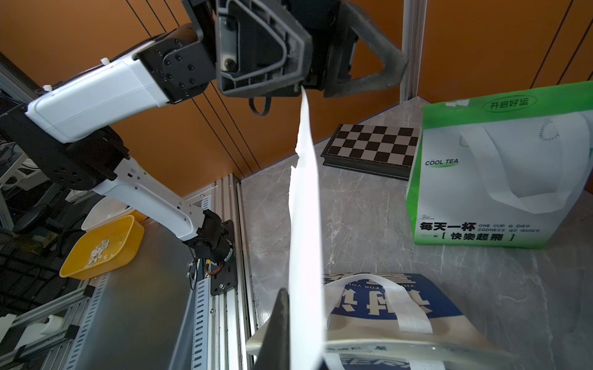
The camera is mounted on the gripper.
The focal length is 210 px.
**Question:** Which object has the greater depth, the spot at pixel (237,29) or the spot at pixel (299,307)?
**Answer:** Probably the spot at pixel (237,29).

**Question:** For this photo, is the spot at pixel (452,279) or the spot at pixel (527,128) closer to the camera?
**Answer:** That would be the spot at pixel (527,128).

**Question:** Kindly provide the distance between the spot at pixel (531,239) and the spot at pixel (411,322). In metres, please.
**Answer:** The distance is about 0.351 metres.

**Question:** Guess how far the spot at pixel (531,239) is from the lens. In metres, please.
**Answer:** That's 0.353 metres.

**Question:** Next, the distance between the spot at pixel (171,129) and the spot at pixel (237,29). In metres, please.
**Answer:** Looks like 0.630 metres.

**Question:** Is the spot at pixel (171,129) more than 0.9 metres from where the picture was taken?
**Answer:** no

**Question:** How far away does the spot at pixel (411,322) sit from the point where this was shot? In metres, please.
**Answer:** Looks like 0.181 metres.

